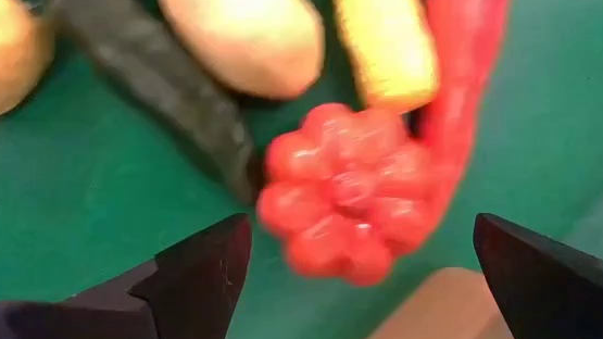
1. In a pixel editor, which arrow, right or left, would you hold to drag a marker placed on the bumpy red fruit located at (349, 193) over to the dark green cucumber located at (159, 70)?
left
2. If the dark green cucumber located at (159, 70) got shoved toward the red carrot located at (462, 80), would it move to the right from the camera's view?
yes
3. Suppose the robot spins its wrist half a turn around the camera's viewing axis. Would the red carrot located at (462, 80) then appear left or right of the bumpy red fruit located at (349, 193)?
left
